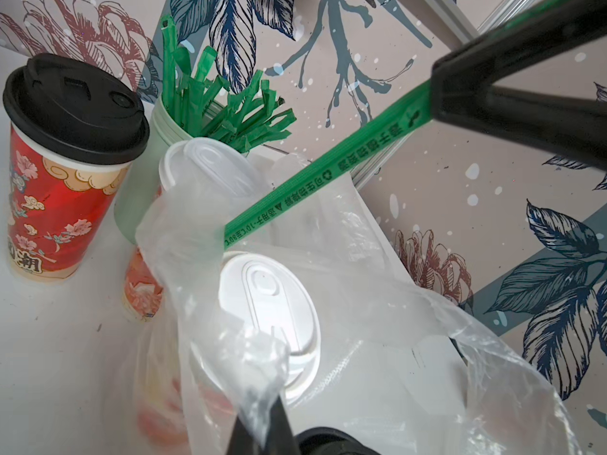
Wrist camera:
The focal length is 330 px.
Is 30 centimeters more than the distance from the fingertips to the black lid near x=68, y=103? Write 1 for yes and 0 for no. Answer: 1
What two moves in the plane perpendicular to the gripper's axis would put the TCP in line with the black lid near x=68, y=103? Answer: 11.5 centimeters left, 5.7 centimeters up
